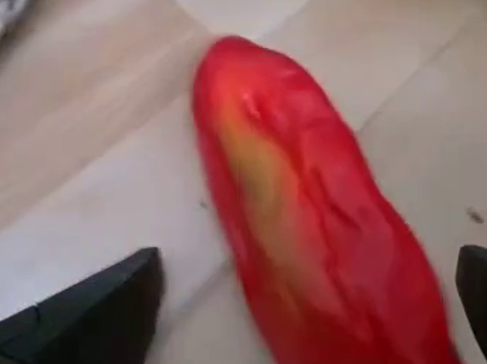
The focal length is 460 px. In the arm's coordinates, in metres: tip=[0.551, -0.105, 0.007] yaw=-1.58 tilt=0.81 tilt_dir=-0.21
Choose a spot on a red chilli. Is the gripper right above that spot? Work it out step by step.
Red chilli: pixel (302, 256)
Where the gripper would land: (308, 268)
Gap right in the picture ≈ -0.008 m
Gap up in the picture ≈ -0.004 m
Picture right, in the arm's axes = (cos(yaw), sin(yaw)) = (cos(-1.58), sin(-1.58)) = (-0.009, -1.000)
Picture up, in the arm's axes = (-sin(yaw), cos(yaw)) = (1.000, -0.009)
Move = gap right × picture right + gap up × picture up = -0.008 × (-0.009, -1.000) + (-0.004) × (1.000, -0.009) = (-0.004, 0.008) m
Goal = tip + move = (0.551, -0.105) + (-0.004, 0.008) = (0.547, -0.097) m
Length of the move = √((-0.004)² + 0.008²) = 0.009 m
Lined up (within 0.02 m)? 0.009 < 0.02, so yes
